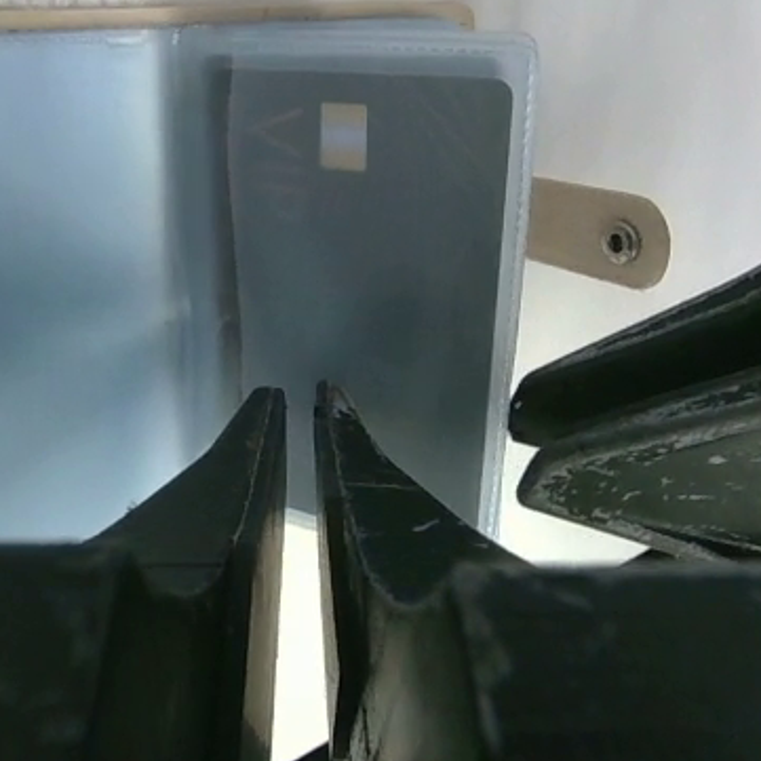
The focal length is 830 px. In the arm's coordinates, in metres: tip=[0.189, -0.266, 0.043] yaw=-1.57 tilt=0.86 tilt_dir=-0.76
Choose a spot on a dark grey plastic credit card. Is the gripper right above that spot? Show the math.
Dark grey plastic credit card: pixel (372, 268)
Where the gripper would land: (243, 378)
Error right in the picture ≈ 0.011 m
Error up in the picture ≈ 0.026 m
Picture right, in the arm's axes = (cos(yaw), sin(yaw)) = (cos(-1.57), sin(-1.57)) = (0.001, -1.000)
Picture up, in the arm's axes = (-sin(yaw), cos(yaw)) = (1.000, 0.001)
Move = error right * picture right + error up * picture up = 0.011 * (0.001, -1.000) + 0.026 * (1.000, 0.001) = (0.026, -0.011) m
Target = tip + move = (0.189, -0.266) + (0.026, -0.011) = (0.215, -0.277) m
Distance to move = sqrt(0.026^2 + (-0.011)^2) = 0.028 m
Lined up (within 0.02 m)? 0.028 >= 0.02, so no
